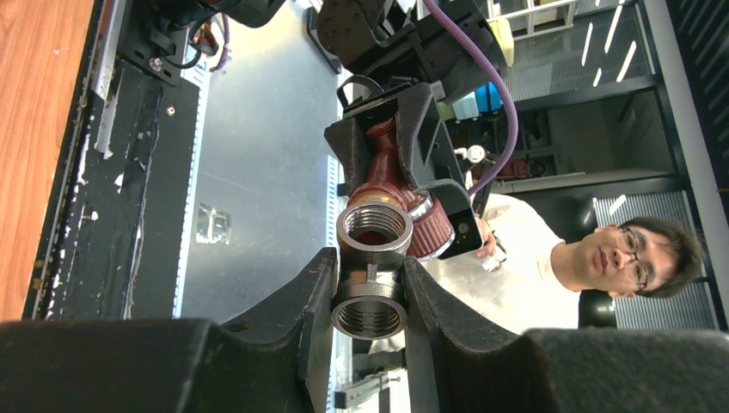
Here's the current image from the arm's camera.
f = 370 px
The stubby grey fitting located at (370,317) lies at a distance from pixel (36,76) of about 37 cm.
Measured from the camera, the farther of the stubby grey fitting located at (370,317) and pixel (284,28) is pixel (284,28).
The distance of pixel (593,50) from pixel (580,69) is about 23 cm.
Measured from the camera, pixel (245,121) is 56 cm away.
